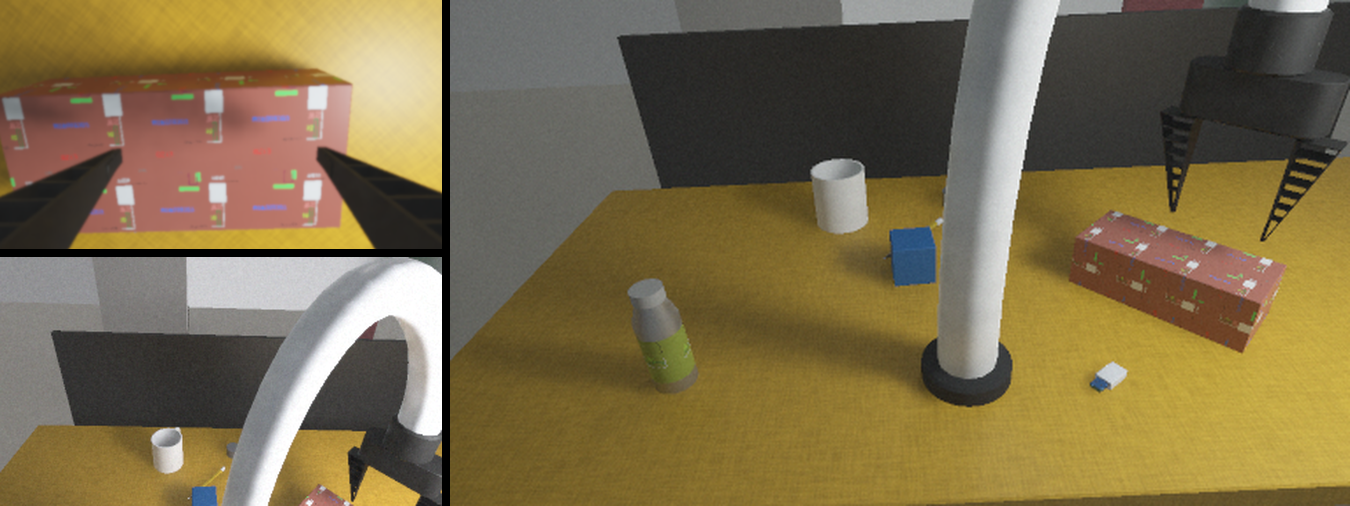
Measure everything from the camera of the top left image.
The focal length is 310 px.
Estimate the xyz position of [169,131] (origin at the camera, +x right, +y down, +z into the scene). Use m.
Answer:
(-0.029, 0.004, 0.171)

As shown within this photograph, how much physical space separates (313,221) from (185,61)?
0.448ft

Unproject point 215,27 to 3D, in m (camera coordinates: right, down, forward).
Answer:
(-0.004, -0.069, 0.216)

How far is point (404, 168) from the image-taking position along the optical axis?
24.9 cm

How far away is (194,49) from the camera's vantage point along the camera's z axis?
0.220 metres

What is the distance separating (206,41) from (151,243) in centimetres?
17.9

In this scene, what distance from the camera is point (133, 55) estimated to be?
22.2cm

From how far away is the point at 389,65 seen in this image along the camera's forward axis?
224 millimetres

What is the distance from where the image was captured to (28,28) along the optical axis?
0.707 ft

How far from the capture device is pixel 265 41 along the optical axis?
21.9cm

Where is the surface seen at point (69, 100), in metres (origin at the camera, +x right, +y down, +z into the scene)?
(-0.082, -0.013, 0.166)

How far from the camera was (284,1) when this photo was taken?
0.692 ft

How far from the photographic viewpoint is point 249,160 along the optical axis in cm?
17.6

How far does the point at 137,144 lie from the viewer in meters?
0.173
